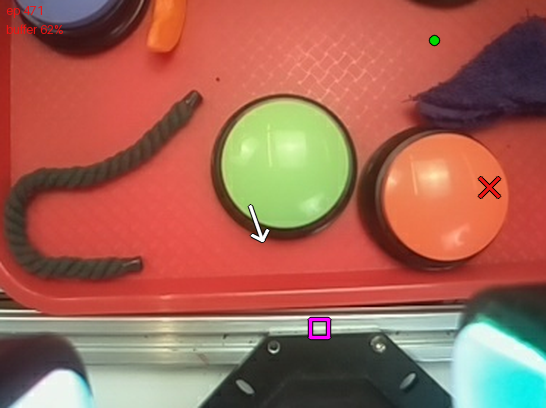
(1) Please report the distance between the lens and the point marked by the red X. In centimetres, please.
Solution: 27.0cm
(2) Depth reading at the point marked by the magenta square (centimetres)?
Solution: 28.6cm
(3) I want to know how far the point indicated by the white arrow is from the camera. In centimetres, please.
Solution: 29.8cm
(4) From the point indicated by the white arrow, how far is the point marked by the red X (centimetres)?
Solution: 13.6cm
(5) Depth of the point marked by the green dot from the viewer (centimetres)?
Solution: 30.4cm
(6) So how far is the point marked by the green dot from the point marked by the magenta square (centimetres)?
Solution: 19.5cm
